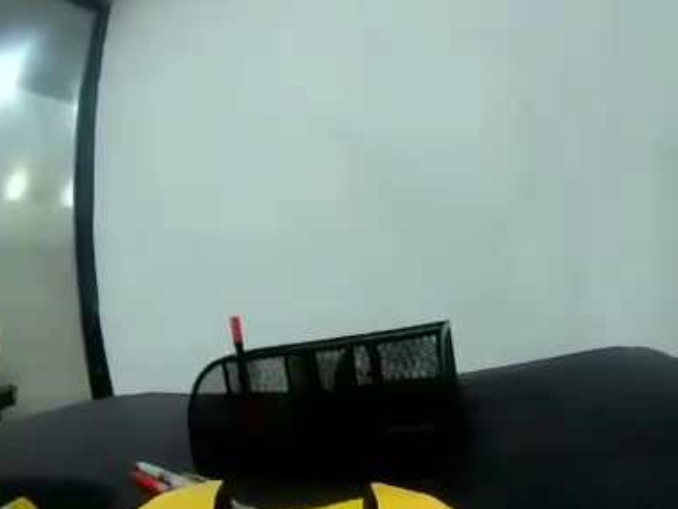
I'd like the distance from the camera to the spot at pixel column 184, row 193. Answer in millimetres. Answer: The spot at pixel column 184, row 193 sits 801 millimetres from the camera.
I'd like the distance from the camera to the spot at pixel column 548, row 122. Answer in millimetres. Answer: The spot at pixel column 548, row 122 sits 528 millimetres from the camera.
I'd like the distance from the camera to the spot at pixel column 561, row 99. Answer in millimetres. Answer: The spot at pixel column 561, row 99 sits 518 millimetres from the camera.
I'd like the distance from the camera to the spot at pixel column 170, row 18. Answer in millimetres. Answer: The spot at pixel column 170, row 18 sits 911 millimetres from the camera.
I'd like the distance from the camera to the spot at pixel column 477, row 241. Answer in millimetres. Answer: The spot at pixel column 477, row 241 sits 564 millimetres from the camera.
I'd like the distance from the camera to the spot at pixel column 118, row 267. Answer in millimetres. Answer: The spot at pixel column 118, row 267 sits 881 millimetres from the camera.
